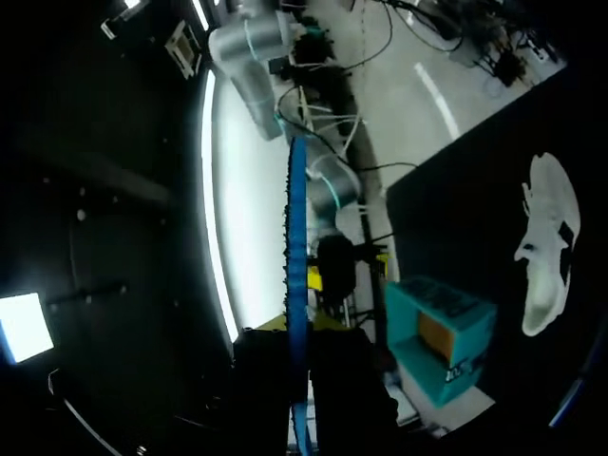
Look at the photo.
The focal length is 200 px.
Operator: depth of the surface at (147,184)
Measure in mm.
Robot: I'd estimate 1875 millimetres.
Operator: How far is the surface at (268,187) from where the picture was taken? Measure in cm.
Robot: The camera is 309.8 centimetres from the surface at (268,187).
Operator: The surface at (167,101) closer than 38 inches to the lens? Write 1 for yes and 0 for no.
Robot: 0
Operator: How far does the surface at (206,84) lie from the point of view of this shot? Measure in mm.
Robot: The camera is 2722 millimetres from the surface at (206,84).
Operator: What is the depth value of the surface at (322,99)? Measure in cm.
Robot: The camera is 292.4 centimetres from the surface at (322,99).
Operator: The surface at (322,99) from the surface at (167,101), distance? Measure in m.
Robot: Straight line: 2.863 metres.
